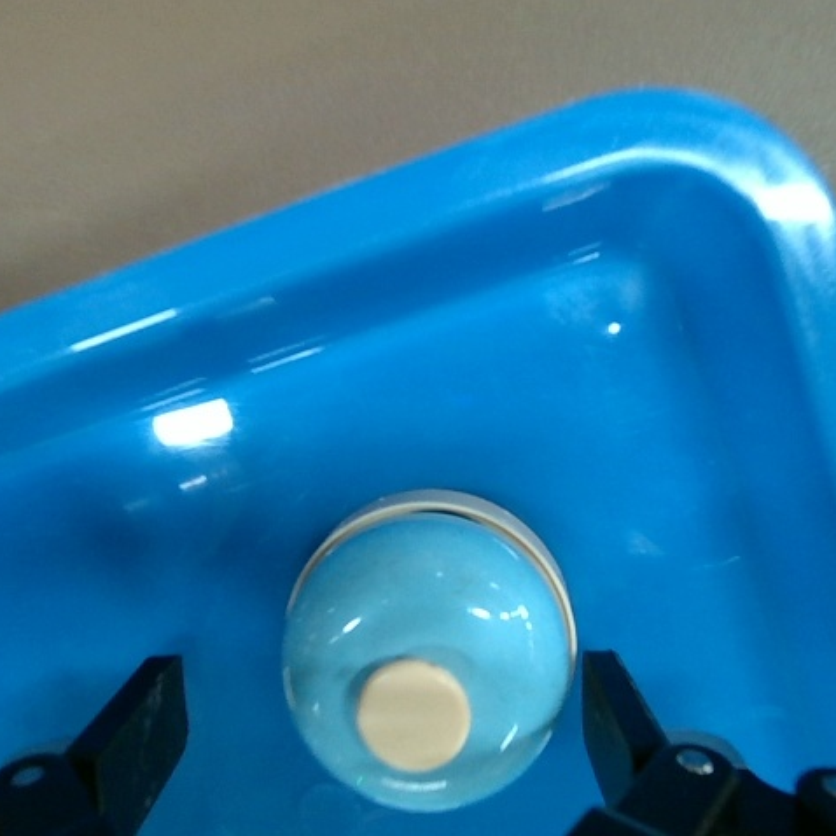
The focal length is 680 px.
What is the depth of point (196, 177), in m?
0.161
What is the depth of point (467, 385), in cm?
15.6
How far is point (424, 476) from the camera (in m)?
0.159
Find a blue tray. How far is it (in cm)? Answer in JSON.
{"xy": [588, 319], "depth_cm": 15.2}
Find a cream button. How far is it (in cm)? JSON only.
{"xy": [413, 705], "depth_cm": 11.8}
